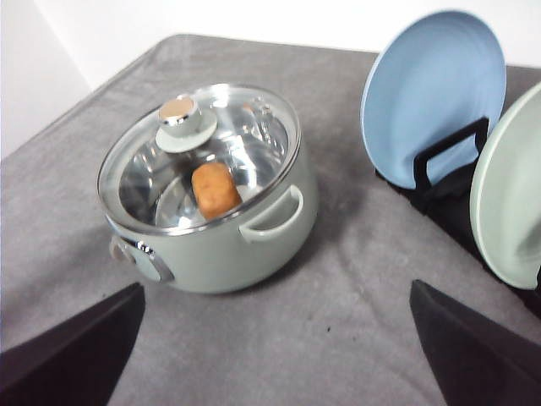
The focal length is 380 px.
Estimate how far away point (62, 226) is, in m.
0.62
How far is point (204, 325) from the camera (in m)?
0.44
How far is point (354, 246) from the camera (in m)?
0.47
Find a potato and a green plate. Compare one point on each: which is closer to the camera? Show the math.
Potato: at (213, 190), depth ~ 45.0 cm
Green plate: at (511, 203), depth ~ 36.6 cm
Compare the depths: 36.6 < 45.0
Closer: green plate
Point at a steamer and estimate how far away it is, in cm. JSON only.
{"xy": [211, 228], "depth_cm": 35.9}
